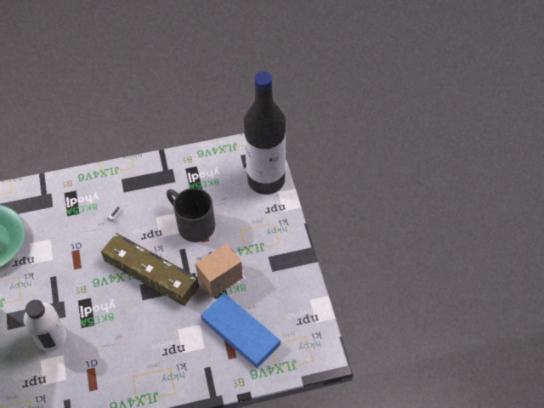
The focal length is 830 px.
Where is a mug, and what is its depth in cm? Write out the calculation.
Position in the image: (193, 209)
Edge pixels: (186, 189), (203, 240)
Span in pixels = √((203 − 186)² + (240 − 189)²) = 54 px
Physical span ≈ 10.1 cm
Depth = focal length × physical span / span in pixels = 830 × 10.1 / 54 = 155.2 cm
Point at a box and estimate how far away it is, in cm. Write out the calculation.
Position in the image: (150, 269)
Edge pixels: (106, 244), (193, 293)
Span in pixels = √((193 − 106)² + (293 − 244)²) = 100 px
Physical span ≈ 19.0 cm
Depth = focal length × physical span / span in pixels = 830 × 19.0 / 100 = 157.7 cm
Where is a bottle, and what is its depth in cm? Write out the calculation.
Position in the image: (264, 139)
Edge pixels: (245, 133), (285, 133)
Span in pixels = 285 − 245 = 40 px
Physical span ≈ 7.2 cm
Depth = focal length × physical span / span in pixels = 830 × 7.2 / 40 = 149.4 cm
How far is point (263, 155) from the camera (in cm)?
154.0
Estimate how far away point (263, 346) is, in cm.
145.2
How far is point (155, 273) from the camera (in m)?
1.51
